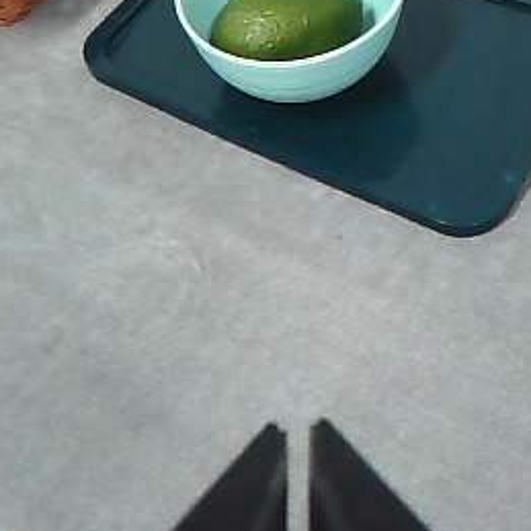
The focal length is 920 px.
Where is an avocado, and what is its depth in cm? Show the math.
Position in the image: (286, 15)
Opposite edges: (212, 29), (361, 4)
Size in pixels = sqrt((361 - 212)^2 + (29 - 4)^2) = 151 px
True size ≈ 7.9 cm
Distance = focal length * true size / size in pixels = 920 * 7.9 / 151 = 48.1 cm
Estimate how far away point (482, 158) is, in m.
0.464
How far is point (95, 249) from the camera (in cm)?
46.5
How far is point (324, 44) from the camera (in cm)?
47.4
